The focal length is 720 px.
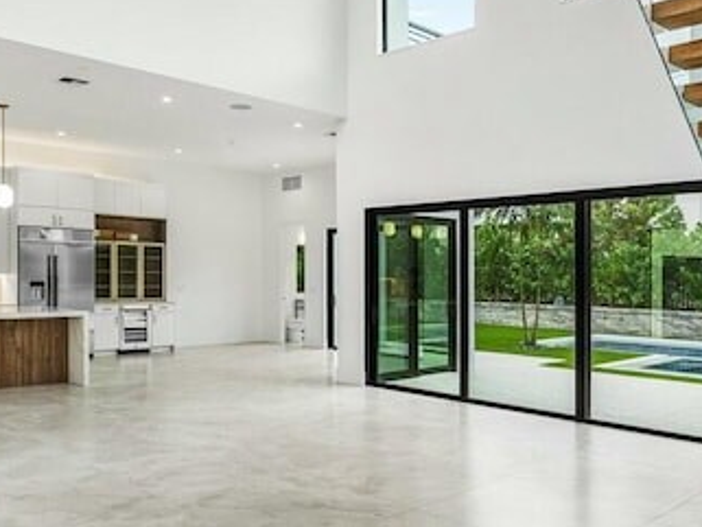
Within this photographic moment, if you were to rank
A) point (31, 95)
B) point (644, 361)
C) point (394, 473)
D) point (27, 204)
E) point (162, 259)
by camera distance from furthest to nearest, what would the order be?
point (162, 259), point (27, 204), point (31, 95), point (644, 361), point (394, 473)

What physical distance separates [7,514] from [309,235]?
366 inches

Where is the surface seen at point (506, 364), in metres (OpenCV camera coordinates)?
(1.54, 1.01, 7.22)

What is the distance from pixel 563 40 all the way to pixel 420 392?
383cm

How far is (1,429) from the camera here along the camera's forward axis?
5813 millimetres

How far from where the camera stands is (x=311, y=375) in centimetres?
925

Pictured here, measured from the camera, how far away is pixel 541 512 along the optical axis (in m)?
3.92

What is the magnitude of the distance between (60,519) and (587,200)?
492 centimetres

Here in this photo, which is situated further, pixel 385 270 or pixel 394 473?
pixel 385 270

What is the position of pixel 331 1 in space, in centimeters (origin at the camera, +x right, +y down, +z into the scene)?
(-24, -307, 859)

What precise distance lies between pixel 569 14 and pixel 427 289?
3080 millimetres

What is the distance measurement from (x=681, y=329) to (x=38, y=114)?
751 cm

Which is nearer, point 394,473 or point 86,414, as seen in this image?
point 394,473

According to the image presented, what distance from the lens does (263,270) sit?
13762 millimetres

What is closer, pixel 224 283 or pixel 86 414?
pixel 86 414

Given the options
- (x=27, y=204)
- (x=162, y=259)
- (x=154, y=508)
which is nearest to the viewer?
(x=154, y=508)

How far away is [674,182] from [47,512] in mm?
5120

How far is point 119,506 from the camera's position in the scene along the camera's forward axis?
3902 mm

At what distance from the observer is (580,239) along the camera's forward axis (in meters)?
6.47

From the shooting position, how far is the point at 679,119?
19.2ft

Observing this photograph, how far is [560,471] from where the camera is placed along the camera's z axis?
4805mm

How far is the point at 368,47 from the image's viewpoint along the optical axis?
27.6ft

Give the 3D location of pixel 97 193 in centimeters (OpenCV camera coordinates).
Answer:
(-398, -109, 1115)
